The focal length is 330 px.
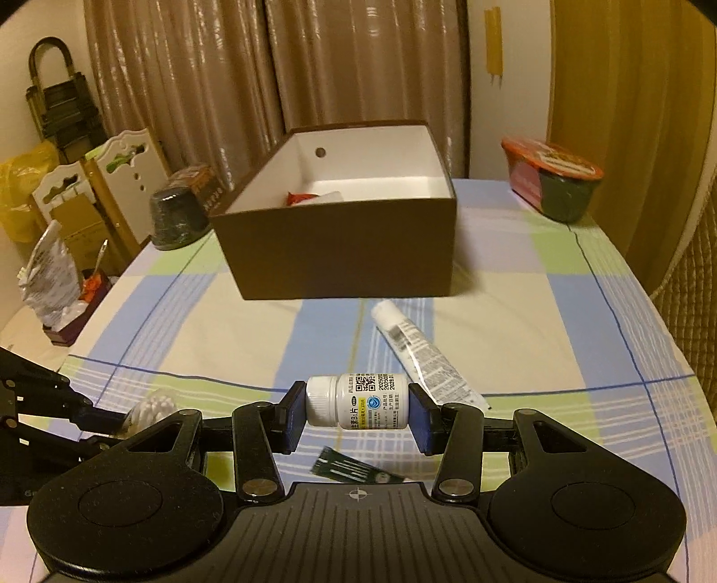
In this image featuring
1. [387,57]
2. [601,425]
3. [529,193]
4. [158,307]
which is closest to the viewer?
[601,425]

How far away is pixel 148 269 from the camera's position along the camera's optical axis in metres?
0.458

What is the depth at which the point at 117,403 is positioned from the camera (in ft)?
0.920

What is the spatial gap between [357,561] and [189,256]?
1.697 feet

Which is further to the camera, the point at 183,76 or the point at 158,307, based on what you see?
the point at 183,76

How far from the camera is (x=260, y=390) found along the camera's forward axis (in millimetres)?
287

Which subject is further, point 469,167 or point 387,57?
point 469,167

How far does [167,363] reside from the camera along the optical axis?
0.319 meters

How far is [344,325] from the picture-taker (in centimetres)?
33.4

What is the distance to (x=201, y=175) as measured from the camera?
1.668 ft

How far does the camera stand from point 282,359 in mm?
311

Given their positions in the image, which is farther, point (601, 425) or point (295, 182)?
point (295, 182)

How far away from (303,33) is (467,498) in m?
1.533

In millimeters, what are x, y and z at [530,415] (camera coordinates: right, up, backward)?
(49, -30, -83)

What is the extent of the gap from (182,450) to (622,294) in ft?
1.462

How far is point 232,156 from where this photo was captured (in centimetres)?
137.0

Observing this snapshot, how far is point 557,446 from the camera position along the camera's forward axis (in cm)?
7.1

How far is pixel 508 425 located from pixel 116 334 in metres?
0.454

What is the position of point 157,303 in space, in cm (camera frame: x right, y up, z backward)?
(-27.3, 1.0, -39.6)

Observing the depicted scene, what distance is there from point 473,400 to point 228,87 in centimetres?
151.5

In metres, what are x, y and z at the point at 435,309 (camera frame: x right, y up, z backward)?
(0.079, 0.002, -0.337)

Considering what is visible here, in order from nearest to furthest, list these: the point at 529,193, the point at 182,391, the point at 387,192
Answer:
1. the point at 182,391
2. the point at 529,193
3. the point at 387,192

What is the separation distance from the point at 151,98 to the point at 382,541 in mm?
1868
